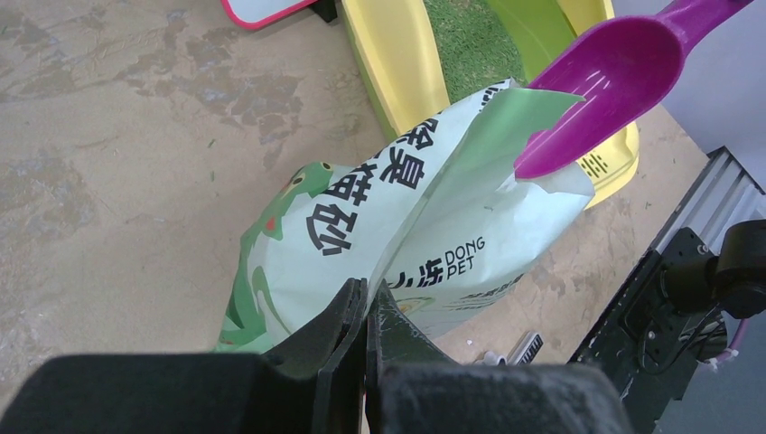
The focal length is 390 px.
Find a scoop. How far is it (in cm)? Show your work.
Position in the image: (618, 68)
Edge pixels: (592, 28), (648, 109)
Size in the image = √((648 - 592)² + (109 - 28)²) = 98 px
True size ≈ 5.7 cm
Distance = focal length · true size / size in the image = 390 · 5.7 / 98 = 22.7 cm
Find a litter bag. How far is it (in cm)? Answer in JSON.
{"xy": [437, 249], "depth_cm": 17.6}
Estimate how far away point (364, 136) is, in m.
0.43
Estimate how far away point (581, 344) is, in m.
0.44
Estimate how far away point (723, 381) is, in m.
0.48
